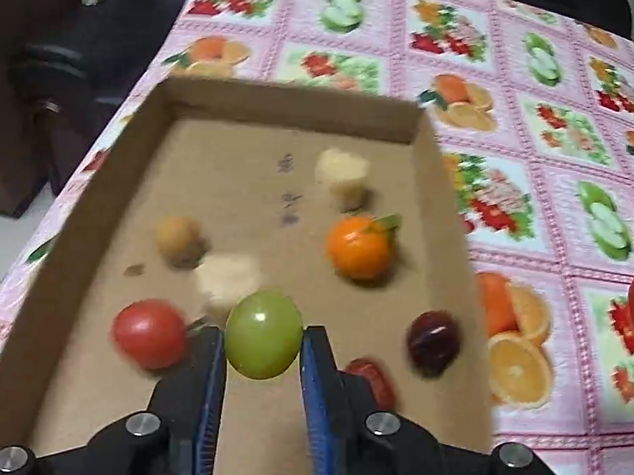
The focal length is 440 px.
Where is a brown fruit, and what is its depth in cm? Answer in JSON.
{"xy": [180, 239], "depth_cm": 23.4}
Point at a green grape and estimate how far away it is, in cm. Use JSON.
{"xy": [264, 334], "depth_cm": 11.3}
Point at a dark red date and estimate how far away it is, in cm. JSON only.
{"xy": [434, 343], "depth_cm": 19.0}
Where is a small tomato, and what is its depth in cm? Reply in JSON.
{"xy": [149, 332], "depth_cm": 18.5}
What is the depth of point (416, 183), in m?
0.300
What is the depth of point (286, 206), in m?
0.279
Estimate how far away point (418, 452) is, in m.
0.068
